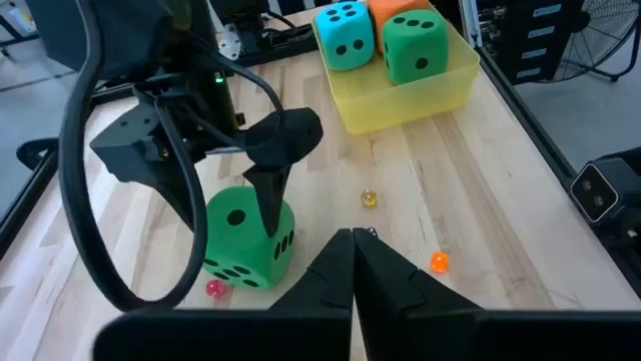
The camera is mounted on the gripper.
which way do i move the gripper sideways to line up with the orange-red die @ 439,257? Right
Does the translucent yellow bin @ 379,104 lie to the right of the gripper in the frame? Yes
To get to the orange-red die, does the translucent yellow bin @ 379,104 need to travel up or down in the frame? Down
